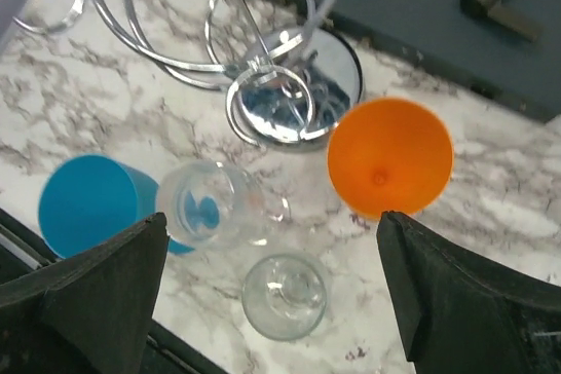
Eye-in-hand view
As seen from the camera, a string stretched from the gripper to the blue plastic goblet at pixel column 89, row 214 would run in which direction, left or right? Answer: left
If the robot collected items in top-down order as shown in the photo, which of the blue plastic goblet at pixel column 89, row 214 or the orange plastic goblet at pixel column 390, row 155 would be collected later? Answer: the blue plastic goblet
Were the photo reflected across its vertical midline, where would the orange plastic goblet at pixel column 390, row 155 end up, left or right? Answer: left
If the robot shifts sideways to the camera's left, does it go away from or toward the orange plastic goblet at pixel column 390, row 155? Answer: away from
